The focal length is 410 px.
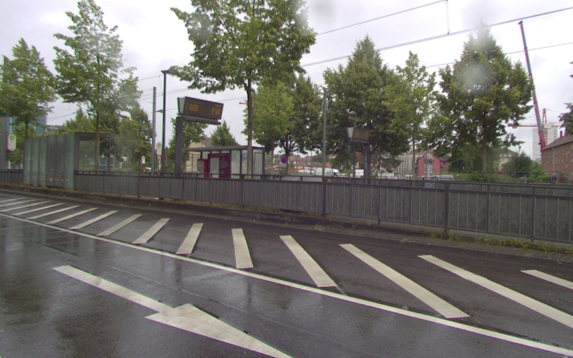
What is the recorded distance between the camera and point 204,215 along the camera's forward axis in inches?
464

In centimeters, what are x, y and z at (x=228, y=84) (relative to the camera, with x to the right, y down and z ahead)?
(-173, -279, 1218)

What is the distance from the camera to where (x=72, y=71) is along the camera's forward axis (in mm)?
16960

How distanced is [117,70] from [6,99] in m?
9.73

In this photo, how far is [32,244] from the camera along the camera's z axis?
821cm

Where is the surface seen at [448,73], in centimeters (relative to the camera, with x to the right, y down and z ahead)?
(1164, -735, 2850)

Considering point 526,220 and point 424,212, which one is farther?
point 424,212

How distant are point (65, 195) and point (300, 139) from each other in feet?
76.7

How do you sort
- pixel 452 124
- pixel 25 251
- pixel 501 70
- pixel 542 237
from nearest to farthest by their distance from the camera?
pixel 542 237
pixel 25 251
pixel 501 70
pixel 452 124

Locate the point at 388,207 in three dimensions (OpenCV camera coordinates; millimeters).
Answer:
(2110, 565, 8291)

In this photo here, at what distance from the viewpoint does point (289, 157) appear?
142 ft

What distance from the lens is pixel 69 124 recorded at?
73.2m

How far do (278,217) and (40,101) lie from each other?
21.6 m

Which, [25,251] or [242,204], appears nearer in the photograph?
[25,251]

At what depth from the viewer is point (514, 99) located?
26.0 metres

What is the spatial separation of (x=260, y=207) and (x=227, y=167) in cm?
2014

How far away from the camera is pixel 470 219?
720 centimetres

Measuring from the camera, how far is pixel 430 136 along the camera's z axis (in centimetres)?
3071

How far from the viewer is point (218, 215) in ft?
38.4

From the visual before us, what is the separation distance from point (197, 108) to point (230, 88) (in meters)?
1.88

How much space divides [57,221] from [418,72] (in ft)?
56.7

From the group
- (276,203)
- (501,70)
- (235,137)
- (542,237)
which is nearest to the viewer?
(542,237)

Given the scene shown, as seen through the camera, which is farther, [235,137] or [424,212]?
[235,137]
